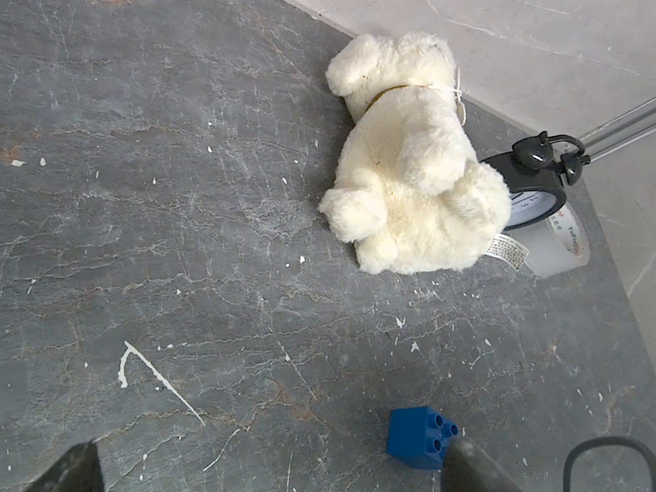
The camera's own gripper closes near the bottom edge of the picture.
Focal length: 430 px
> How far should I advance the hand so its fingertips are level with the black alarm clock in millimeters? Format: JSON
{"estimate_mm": 343}
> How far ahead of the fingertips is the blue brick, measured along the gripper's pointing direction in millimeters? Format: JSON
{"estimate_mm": 160}
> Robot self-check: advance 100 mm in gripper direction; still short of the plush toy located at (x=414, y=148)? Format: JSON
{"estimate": true}
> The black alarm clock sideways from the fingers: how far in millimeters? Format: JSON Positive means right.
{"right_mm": 268}
